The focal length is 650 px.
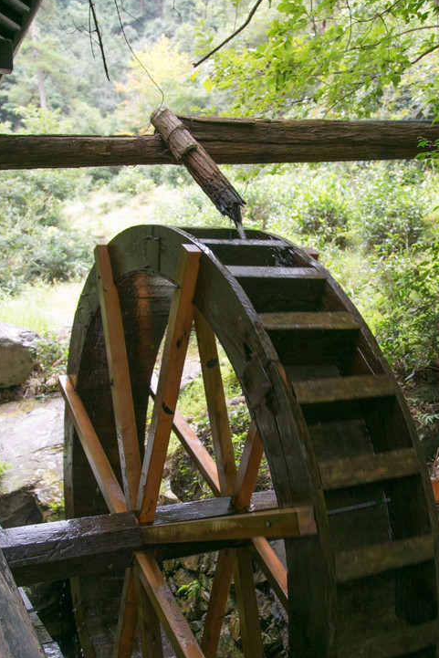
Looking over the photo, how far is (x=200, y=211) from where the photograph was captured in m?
14.1

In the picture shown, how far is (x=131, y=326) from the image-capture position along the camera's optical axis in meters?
3.86

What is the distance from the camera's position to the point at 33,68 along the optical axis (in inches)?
942

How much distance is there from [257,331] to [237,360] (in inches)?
6.3

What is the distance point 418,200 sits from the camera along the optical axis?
9137 millimetres

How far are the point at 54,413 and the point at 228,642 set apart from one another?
4199 mm

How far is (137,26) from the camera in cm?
2824

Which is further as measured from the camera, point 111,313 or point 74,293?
point 74,293

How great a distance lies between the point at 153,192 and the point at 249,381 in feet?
57.8

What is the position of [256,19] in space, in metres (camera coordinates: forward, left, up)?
(16.99, -0.93, 7.73)

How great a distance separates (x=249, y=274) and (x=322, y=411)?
0.60 m

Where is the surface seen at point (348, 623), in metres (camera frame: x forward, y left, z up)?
(2.14, -0.44, -1.00)

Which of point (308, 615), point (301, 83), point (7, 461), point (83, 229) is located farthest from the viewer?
point (83, 229)

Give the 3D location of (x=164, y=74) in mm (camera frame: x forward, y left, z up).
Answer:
(20802, 1703, 7850)

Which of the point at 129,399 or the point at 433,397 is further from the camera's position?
the point at 433,397

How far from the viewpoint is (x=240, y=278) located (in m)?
2.54

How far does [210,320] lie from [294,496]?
771 mm

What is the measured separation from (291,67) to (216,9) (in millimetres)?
20290

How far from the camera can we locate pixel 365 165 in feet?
40.3

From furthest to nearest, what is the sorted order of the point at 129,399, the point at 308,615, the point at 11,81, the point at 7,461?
the point at 11,81, the point at 7,461, the point at 129,399, the point at 308,615

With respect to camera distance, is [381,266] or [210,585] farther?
[381,266]

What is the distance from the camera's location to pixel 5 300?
39.1ft

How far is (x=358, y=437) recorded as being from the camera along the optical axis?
246 cm
